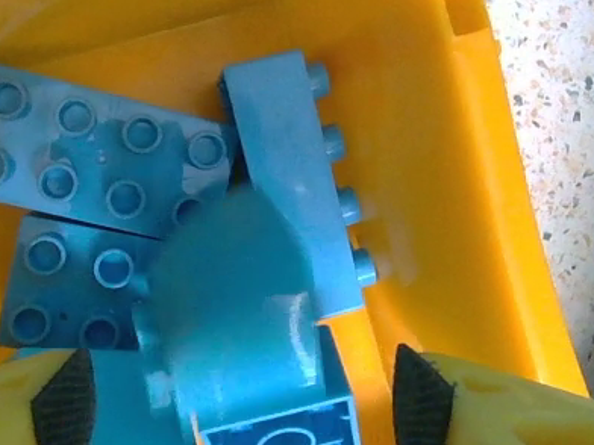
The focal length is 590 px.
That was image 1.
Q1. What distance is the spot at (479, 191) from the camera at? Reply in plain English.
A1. The spot at (479, 191) lies at roughly 10.8 cm from the camera.

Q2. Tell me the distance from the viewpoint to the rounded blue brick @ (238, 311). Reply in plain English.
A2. Looking through the camera, the rounded blue brick @ (238, 311) is about 11.3 cm away.

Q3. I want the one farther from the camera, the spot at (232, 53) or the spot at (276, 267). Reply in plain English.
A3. Comparing the spot at (276, 267) and the spot at (232, 53), the more distant object is the spot at (232, 53).

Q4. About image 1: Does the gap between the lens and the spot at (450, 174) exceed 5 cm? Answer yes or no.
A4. yes

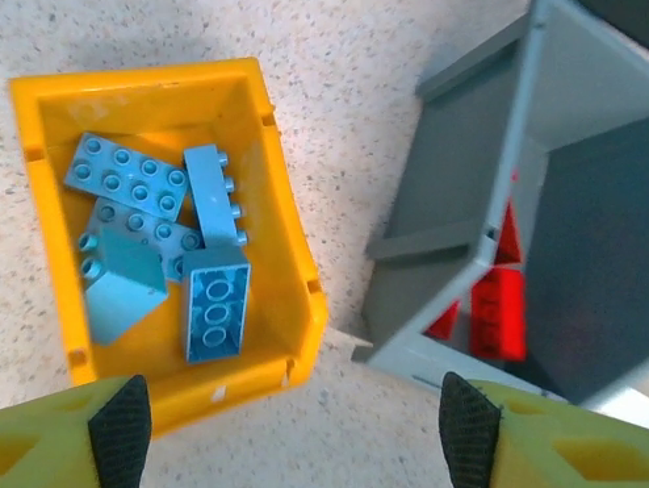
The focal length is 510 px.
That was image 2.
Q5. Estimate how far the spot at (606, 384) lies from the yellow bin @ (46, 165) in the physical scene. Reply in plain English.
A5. The distance from the yellow bin @ (46, 165) to the spot at (606, 384) is 33.1 cm.

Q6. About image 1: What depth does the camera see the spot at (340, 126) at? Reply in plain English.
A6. The camera sees the spot at (340, 126) at a depth of 15.0 cm.

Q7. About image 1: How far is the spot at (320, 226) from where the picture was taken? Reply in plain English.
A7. Looking through the camera, the spot at (320, 226) is about 13.9 cm away.

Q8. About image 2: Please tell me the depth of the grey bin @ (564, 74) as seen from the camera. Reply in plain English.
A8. The z-distance from the camera to the grey bin @ (564, 74) is 36.2 cm.

